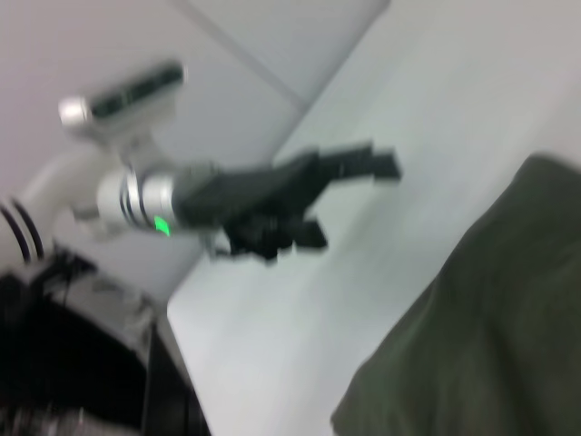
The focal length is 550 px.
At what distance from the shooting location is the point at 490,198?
0.421 m

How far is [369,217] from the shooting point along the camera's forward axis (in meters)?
0.547

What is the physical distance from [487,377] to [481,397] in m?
0.014

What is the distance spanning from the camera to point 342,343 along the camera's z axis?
46.2cm

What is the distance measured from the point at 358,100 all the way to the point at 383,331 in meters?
0.418

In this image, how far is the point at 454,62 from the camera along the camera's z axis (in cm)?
60.1

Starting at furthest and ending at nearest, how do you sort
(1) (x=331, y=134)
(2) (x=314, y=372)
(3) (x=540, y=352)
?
(1) (x=331, y=134)
(2) (x=314, y=372)
(3) (x=540, y=352)

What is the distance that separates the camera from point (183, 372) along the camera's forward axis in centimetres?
94.9

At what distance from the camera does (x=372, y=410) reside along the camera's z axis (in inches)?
12.62

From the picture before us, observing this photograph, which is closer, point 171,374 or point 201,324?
point 201,324

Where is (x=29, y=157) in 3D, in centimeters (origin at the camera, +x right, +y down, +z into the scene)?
(-38.3, -9.2, 80.0)

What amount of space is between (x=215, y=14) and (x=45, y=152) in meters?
0.329

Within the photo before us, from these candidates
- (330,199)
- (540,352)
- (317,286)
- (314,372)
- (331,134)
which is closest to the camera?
(540,352)

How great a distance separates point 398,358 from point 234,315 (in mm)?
362

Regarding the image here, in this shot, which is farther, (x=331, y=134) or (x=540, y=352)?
(x=331, y=134)

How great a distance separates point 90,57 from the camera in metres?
0.808

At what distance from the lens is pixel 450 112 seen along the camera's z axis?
542 millimetres

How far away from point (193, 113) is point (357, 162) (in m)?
0.526

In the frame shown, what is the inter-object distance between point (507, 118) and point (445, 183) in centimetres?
7.3

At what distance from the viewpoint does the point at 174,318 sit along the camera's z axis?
2.693ft

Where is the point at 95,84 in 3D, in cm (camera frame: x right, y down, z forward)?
(-29.4, -20.0, 81.6)

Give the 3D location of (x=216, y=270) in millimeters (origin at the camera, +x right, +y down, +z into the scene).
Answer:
(-116, 72, 805)

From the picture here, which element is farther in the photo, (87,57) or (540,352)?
(87,57)
